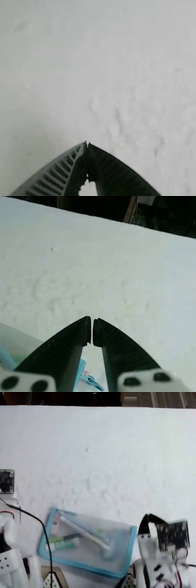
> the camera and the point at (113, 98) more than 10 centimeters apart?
yes
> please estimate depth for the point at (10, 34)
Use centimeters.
The depth is 40.6 centimeters.
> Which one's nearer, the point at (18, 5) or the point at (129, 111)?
The point at (129, 111) is in front.
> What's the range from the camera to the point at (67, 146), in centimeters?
27.4 centimeters or so.
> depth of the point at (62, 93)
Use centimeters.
That's 31.3 centimeters.
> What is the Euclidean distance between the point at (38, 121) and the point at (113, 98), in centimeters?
Close to 10.1 centimeters.
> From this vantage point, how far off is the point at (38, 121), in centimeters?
30.3 centimeters from the camera.
